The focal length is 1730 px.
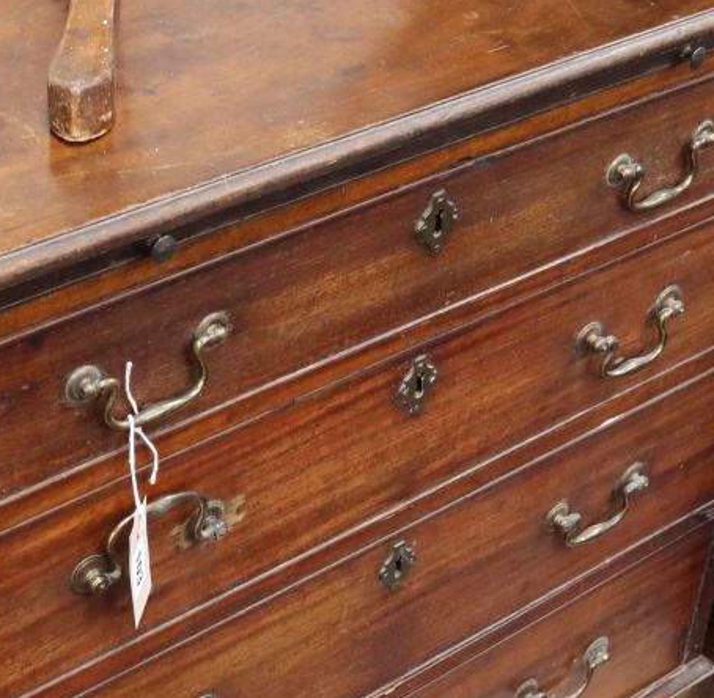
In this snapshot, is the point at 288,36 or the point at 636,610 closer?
the point at 288,36

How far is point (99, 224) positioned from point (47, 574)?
9.9 inches

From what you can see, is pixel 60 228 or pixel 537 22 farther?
pixel 537 22

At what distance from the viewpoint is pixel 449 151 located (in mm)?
1145

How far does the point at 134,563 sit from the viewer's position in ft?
3.58

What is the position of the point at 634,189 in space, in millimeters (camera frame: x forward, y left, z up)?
(1302, -202, 115)

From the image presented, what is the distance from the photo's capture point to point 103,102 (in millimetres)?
1024

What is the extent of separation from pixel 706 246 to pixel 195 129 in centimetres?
53

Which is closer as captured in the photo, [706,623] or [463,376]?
[463,376]

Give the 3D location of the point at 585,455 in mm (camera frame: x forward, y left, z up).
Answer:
(1443, -187, -88)

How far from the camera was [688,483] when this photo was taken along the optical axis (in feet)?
5.20

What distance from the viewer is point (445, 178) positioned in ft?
3.81

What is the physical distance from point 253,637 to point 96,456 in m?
0.27

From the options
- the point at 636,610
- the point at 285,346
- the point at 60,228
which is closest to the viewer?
the point at 60,228

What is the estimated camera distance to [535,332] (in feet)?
4.31

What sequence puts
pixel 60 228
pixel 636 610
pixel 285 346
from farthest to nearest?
pixel 636 610 > pixel 285 346 > pixel 60 228

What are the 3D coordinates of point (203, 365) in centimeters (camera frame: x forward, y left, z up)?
(107, 9, -1)

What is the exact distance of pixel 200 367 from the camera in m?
1.07

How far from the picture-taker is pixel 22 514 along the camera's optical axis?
1.03 metres

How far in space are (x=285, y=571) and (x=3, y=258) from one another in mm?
417

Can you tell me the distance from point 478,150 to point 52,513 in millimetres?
371

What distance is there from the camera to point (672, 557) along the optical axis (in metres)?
1.64

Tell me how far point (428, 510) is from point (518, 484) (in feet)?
0.33
